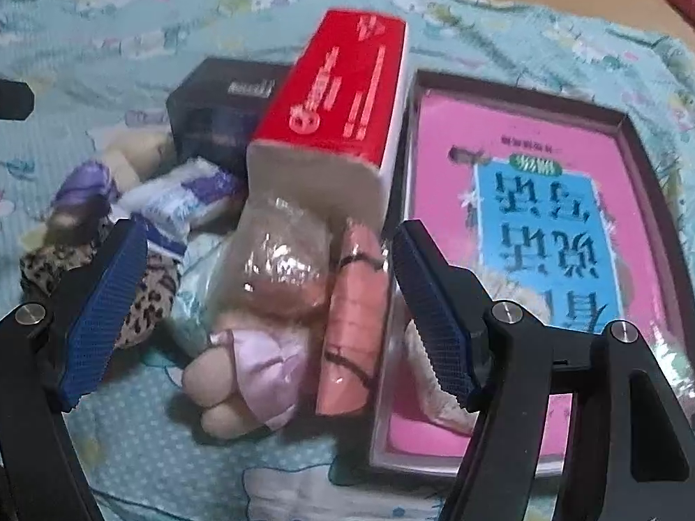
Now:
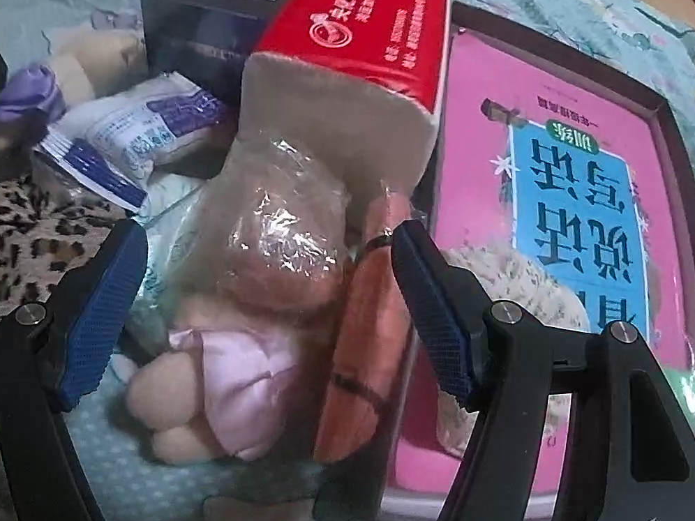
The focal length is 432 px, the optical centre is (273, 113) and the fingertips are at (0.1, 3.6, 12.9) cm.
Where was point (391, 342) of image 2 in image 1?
[367, 328]
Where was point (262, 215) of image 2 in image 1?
[266, 248]
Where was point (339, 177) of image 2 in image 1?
[323, 220]
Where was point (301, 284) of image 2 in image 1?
[297, 292]
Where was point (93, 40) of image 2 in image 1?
[132, 139]
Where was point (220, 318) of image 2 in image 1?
[244, 322]
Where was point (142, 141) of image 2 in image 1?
[181, 210]
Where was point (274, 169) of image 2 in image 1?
[273, 218]
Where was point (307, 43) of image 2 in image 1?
[287, 131]
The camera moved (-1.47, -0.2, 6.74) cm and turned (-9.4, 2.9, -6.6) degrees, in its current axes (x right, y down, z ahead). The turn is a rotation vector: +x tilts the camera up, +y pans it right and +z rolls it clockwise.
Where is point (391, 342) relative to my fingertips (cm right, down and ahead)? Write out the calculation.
Same point in image 1: (367, 328)
Lens distortion: significant, but it mostly cancels in the depth
Without the rotation = (367, 328) rotated by (9.4, -2.9, 6.6) degrees = (320, 252)
Parallax in y = 252 - 342 = -90 px
Pixels from centre = 252 - 113 = 139 px
Depth = (focal length * move down - pixels from centre * move ahead) / parallax = (432 * (-0.2) - 139 * 6.74) / (-90) = (-86.4 - 936.86) / (-90) = -1023.26 / (-90) = 11.4 cm
Right of the camera ≈ 3.5 cm
Down from the camera ≈ 7.0 cm
Offset = (right, down, depth) - fingertips = (3.5, 7.0, 11.4) - (0.1, 3.6, 12.9) = (3.4, 3.4, -1.5) cm
Between the fingers? no
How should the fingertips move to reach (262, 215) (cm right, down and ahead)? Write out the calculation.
Same point in image 1: (266, 248)
Lens distortion: too large to triangulate
Depth ≈ 12.9 cm
Right of the camera = (x - centre x) * depth / focal length = (262 - 273) * 12.9 / 432 = -0.3 cm
Down from the camera = (y - centre y) * depth / focal length = (215 - 113) * 12.9 / 432 = 3.0 cm
Offset = (right, down, depth) - fingertips = (-0.3, 3.0, 12.9) - (0.1, 3.6, 12.9) = (-0.4, -0.6, 0.0) cm
Between the fingers? yes
